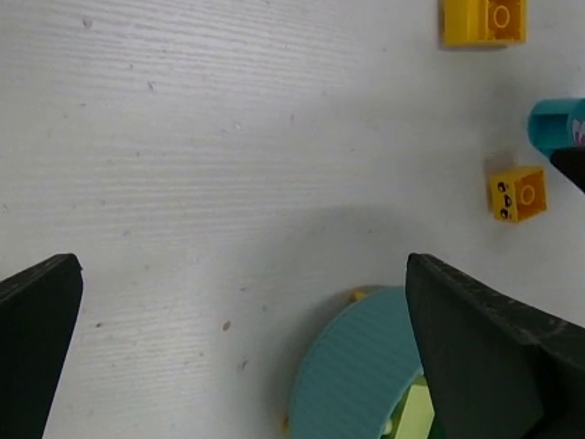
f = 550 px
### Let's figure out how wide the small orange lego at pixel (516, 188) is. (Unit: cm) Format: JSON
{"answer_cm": 3.8}

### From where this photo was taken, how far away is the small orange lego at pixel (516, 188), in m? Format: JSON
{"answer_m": 0.371}

